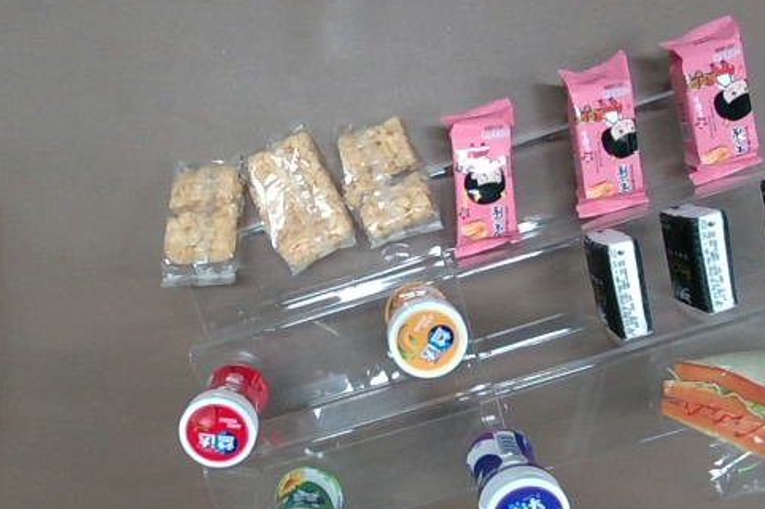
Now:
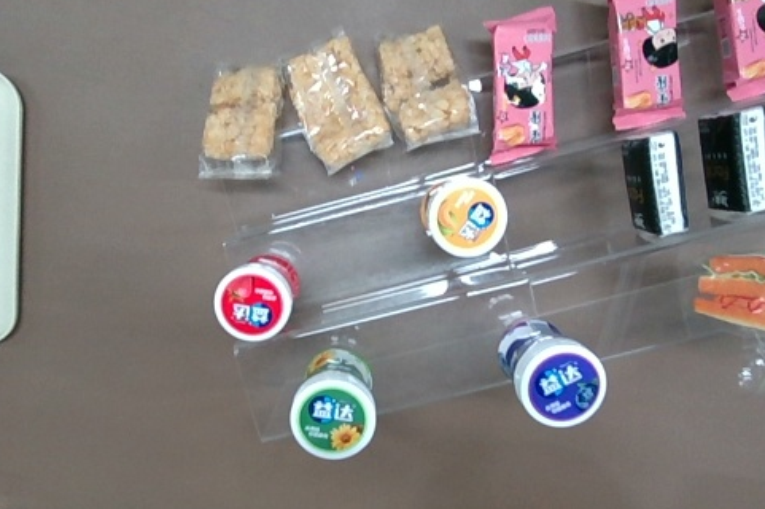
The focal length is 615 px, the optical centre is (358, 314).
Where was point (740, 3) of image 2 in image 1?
[697, 92]
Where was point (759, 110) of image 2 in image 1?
[717, 214]
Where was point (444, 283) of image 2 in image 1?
hidden
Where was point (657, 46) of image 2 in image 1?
[616, 137]
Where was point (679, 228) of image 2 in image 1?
[643, 331]
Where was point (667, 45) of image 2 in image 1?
[626, 135]
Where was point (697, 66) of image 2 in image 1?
[659, 144]
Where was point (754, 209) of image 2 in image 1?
[717, 309]
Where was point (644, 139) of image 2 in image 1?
[604, 245]
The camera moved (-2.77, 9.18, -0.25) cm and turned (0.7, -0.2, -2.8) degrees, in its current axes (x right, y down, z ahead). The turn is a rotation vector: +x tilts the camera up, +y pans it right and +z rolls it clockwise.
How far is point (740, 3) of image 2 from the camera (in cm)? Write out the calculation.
Same point in image 1: (697, 92)
Lens distortion: small
With the camera's turn undone = (697, 92) rotated by (-0.7, 0.2, 2.8) degrees = (709, 117)
Parallax in y = 117 - 3 = 114 px
Pixels from centre = 117 - 314 = -197 px
Depth = (focal length · move down - pixels from centre · move ahead) / parallax = (615 · 9.18 - (-197) · (-0.25)) / 114 = (5645.7 - 49.25) / 114 = 5596.45 / 114 = 49.1 cm
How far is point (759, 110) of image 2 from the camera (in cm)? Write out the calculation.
Same point in image 1: (717, 214)
Lens distortion: small
With the camera's turn undone = (717, 214) rotated by (-0.7, 0.2, 2.8) degrees = (724, 239)
Parallax in y = 239 - 110 = 129 px
Pixels from centre = 239 - 314 = -75 px
Depth = (focal length · move down - pixels from centre · move ahead) / parallax = (615 · 9.18 - (-75) · (-0.25)) / 129 = (5645.7 - 18.75) / 129 = 5626.95 / 129 = 43.6 cm
